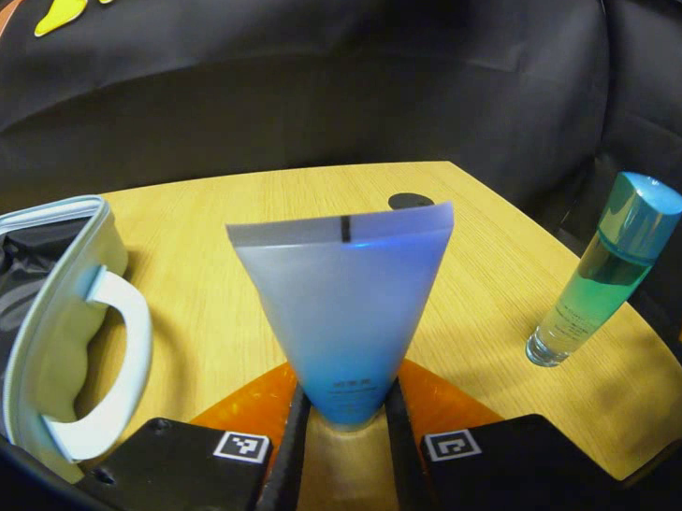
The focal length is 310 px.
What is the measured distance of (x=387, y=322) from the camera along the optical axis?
7.1cm

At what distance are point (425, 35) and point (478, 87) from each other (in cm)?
11.7

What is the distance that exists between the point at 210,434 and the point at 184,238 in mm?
253

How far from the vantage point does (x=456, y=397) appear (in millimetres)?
97

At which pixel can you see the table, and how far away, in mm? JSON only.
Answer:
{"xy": [506, 284], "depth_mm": 241}

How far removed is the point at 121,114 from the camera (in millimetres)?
259

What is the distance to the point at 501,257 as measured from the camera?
0.880ft

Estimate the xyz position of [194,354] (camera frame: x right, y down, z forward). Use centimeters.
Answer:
(-10.7, 8.4, 18.7)

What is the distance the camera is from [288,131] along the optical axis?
33.8cm

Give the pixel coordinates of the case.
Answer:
(28,313)

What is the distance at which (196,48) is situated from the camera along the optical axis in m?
0.231

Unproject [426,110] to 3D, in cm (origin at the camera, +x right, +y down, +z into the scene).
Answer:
(11.4, -22.1, 34.4)

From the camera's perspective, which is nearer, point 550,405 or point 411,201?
point 550,405

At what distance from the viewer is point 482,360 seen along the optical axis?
0.185 metres

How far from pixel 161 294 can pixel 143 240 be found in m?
0.096

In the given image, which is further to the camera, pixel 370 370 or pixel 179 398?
pixel 179 398

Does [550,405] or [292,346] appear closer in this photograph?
[292,346]

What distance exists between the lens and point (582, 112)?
1.065 ft

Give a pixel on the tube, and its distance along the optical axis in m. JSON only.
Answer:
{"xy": [346, 303], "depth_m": 0.064}

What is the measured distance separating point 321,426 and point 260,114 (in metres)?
0.359
